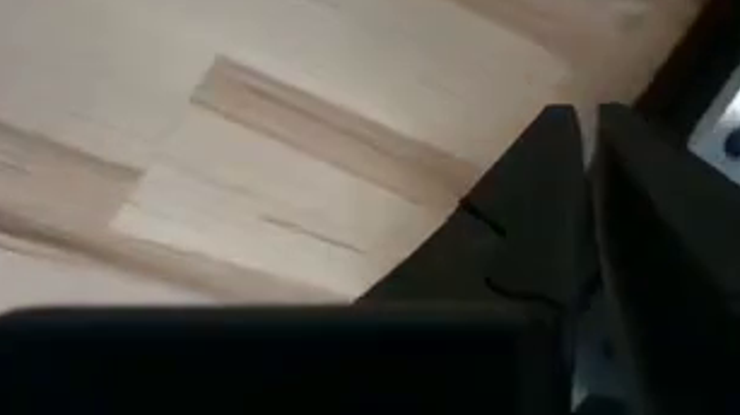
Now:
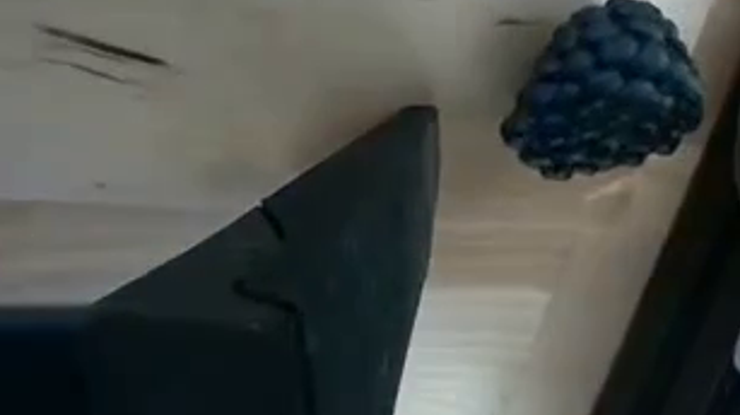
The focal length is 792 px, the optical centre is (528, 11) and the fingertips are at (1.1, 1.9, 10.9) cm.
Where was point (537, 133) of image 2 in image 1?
out of view
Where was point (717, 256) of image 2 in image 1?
[706, 57]
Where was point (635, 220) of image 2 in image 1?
[646, 34]
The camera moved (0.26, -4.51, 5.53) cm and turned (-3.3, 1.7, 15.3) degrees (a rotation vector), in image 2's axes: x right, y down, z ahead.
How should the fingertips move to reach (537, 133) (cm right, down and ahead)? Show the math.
Match in image 1: out of view, so can't triangulate
Estimated depth: about 10.6 cm
Right of the camera = (x - centre x) * depth / focal length = (537 - 528) * 10.6 / 792 = 0.1 cm
Down from the camera = (y - centre y) * depth / focal length = (133 - 11) * 10.6 / 792 = 1.6 cm
Offset = (right, down, depth) - fingertips = (0.1, 1.6, 10.6) - (1.1, 1.9, 10.9) = (-1.0, -0.3, -0.3) cm
Between the fingers? yes
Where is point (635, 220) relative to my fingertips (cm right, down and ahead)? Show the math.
Match in image 1: (646, 34)
Lens distortion: small
With the camera's turn undone = (646, 34) rotated by (3.3, -1.7, -15.3) degrees = (618, -40)
Shift in y = -40 - 220 = -260 px
Pixels from centre = -40 - 11 = -51 px
Depth = (focal length * move down - pixels from centre * move ahead) / shift = (792 * (-4.51) - (-51) * 5.53) / (-260) = (-3571.92 - (-282.03)) / (-260) = -3289.89 / (-260) = 12.7 cm
Right of the camera = (x - centre x) * depth / focal length = (635 - 528) * 12.7 / 792 = 1.7 cm
Down from the camera = (y - centre y) * depth / focal length = (220 - 11) * 12.7 / 792 = 3.4 cm
Offset = (right, down, depth) - fingertips = (1.7, 3.4, 12.7) - (1.1, 1.9, 10.9) = (0.6, 1.5, 1.8) cm
Between the fingers? no
